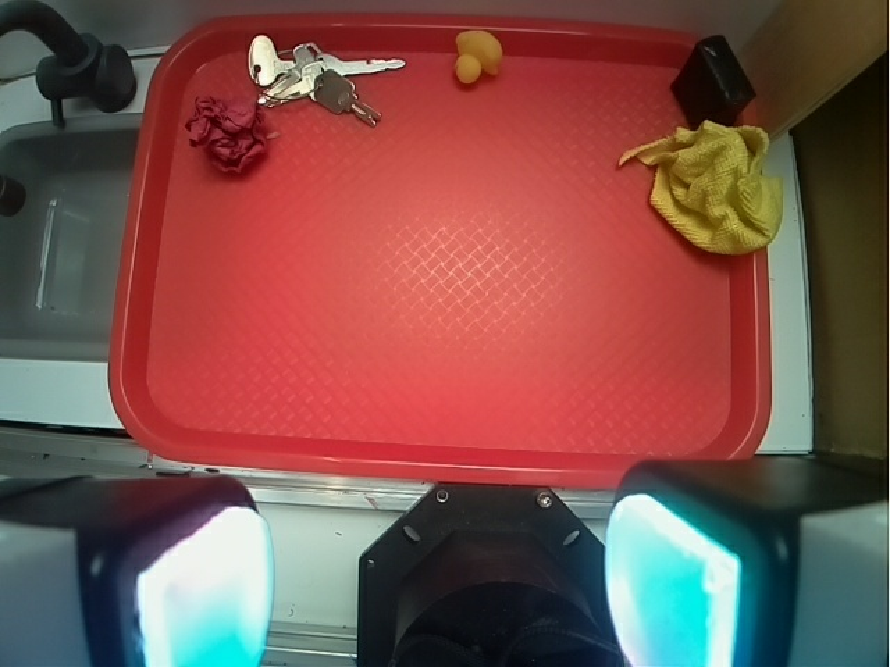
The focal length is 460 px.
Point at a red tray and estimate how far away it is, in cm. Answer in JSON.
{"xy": [431, 348], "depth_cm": 29.6}
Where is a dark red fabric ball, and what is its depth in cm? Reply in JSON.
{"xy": [230, 135], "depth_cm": 29.6}
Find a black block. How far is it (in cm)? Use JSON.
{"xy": [712, 78], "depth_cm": 26.9}
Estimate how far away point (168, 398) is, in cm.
29.7
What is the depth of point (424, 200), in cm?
30.7
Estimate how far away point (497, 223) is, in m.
0.304
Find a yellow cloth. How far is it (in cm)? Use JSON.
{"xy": [719, 188], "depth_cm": 25.8}
